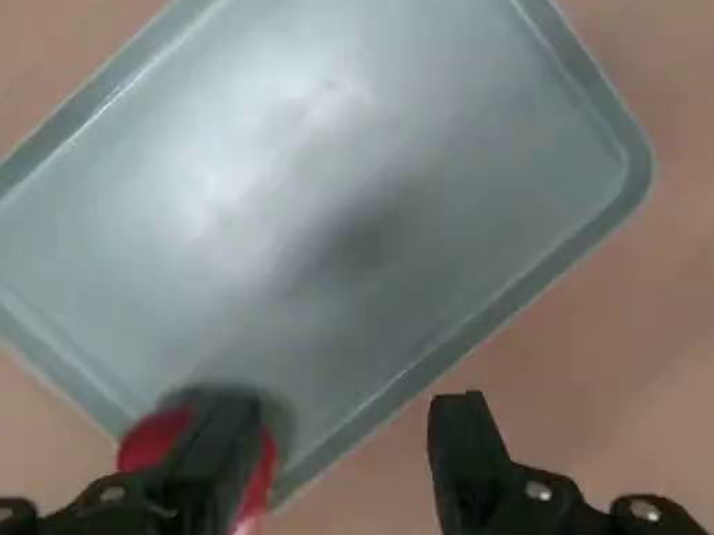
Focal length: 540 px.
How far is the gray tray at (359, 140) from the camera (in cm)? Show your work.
Physical size ≈ 26.0 cm
Opposite edges: (150, 24), (446, 367)
Size in pixels = √((446 - 150)² + (367 - 24)²) = 453 px
Distance from the camera = focal length · physical size / size in pixels = 540 · 26.0 / 453 = 31.0 cm
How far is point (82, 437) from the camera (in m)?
0.323
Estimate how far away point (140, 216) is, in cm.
30.0
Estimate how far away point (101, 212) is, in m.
0.297
